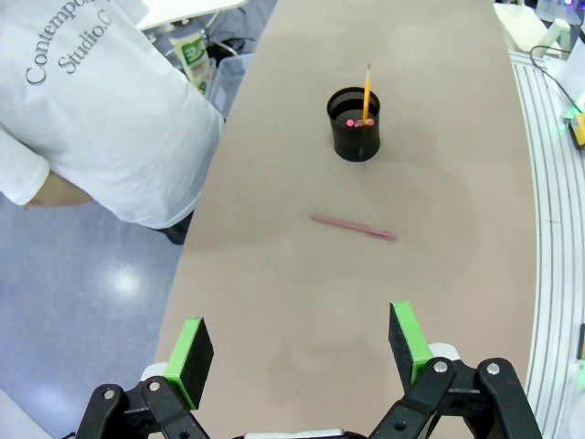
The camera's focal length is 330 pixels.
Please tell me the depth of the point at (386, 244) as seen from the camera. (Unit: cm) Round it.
approx. 50 cm

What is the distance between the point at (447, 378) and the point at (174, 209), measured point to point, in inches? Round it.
approx. 28 in

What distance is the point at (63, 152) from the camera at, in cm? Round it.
approx. 47 cm

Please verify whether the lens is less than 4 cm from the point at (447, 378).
no

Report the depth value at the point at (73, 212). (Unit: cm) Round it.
approx. 202 cm

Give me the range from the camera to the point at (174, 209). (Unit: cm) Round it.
approx. 72 cm

